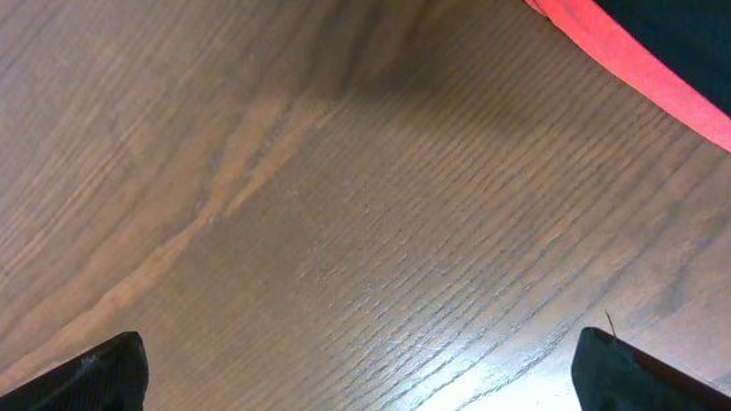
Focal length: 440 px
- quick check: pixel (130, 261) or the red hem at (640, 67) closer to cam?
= red hem at (640, 67)
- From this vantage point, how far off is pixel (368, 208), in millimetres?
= 236
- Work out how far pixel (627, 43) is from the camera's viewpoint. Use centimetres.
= 19.3
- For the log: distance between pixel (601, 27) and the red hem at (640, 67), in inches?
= 1.0
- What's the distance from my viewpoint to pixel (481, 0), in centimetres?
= 21.8
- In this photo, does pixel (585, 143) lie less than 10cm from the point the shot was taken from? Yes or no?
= No
